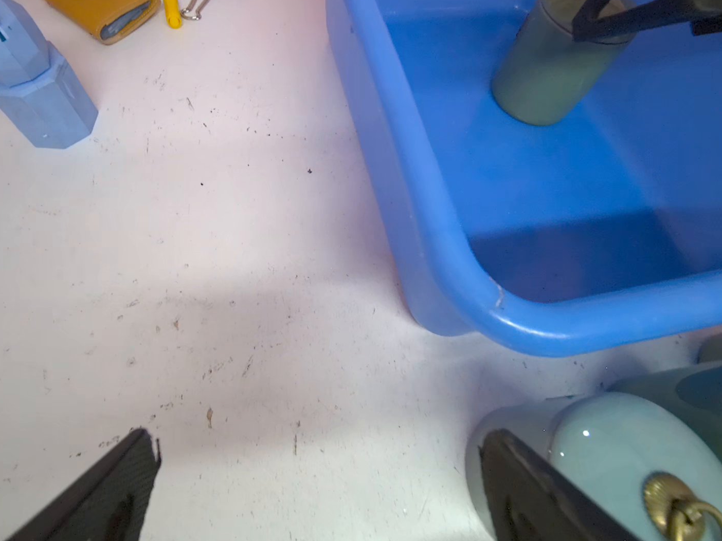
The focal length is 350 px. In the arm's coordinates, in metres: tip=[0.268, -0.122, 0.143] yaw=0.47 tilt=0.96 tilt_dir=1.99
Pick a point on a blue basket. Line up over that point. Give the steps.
Blue basket: at (619, 226)
Going straight down, the gripper lands at: (302, 450)
Gap right in the image ≈ 0.269 m
Gap up in the image ≈ 0.157 m
Image right, in the arm's axes = (cos(yaw), sin(yaw)) = (cos(0.47), sin(0.47)) = (0.892, 0.453)
Image up, in the arm's axes = (-sin(yaw), cos(yaw)) = (-0.453, 0.892)
Move = gap right × image right + gap up × image up = 0.269 × (0.892, 0.453) + 0.157 × (-0.453, 0.892) = (0.169, 0.262) m
Goal = tip + move = (0.268, -0.122) + (0.169, 0.262) = (0.437, 0.140) m
Length of the move = √(0.169² + 0.262²) = 0.312 m
Lined up to begin with (within 0.02 m)? 0.312 ≥ 0.02, so no
